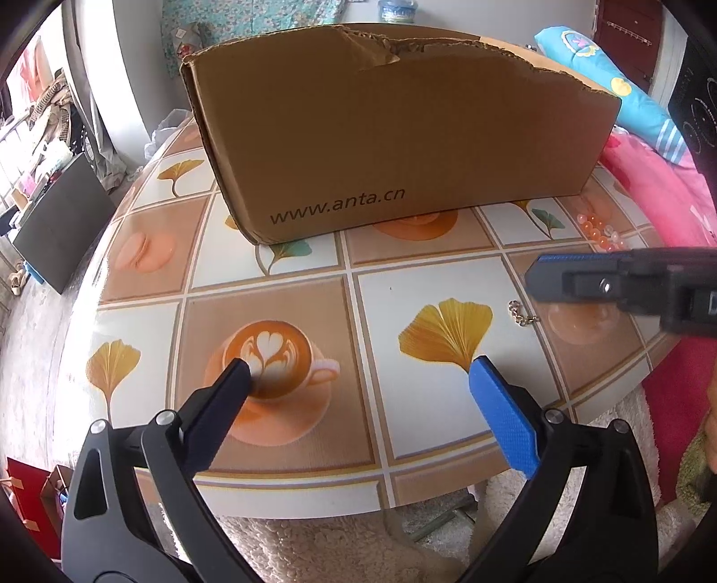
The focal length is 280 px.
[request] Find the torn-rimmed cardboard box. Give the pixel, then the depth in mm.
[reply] (395, 126), 112 mm
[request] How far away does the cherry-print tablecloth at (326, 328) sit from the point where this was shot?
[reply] No cherry-print tablecloth in this image.
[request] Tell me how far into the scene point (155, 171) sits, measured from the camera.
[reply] 219 mm.
